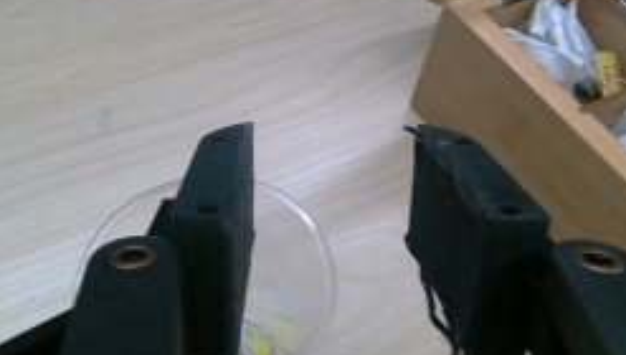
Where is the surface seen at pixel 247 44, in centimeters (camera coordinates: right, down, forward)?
(-4.2, -8.4, 34.2)

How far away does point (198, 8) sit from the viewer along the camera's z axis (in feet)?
1.174

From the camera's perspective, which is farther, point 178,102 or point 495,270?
point 178,102

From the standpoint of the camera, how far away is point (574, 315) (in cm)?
6.6

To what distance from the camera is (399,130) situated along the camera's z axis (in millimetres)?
312

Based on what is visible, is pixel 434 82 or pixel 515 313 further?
pixel 434 82

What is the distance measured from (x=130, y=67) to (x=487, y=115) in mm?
205

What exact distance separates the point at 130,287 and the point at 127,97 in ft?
0.875

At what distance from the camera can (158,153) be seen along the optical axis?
29.0 centimetres

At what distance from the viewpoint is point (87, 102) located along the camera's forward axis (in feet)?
1.003

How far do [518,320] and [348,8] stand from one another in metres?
0.318

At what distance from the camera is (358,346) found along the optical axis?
24.3 cm

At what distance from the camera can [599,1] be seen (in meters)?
0.279

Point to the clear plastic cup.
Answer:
(297,270)

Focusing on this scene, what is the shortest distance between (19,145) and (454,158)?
0.870 feet

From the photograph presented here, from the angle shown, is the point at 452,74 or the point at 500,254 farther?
the point at 452,74

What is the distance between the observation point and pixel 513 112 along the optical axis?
0.818ft

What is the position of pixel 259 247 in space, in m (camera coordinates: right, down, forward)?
(-0.026, 0.033, 0.265)
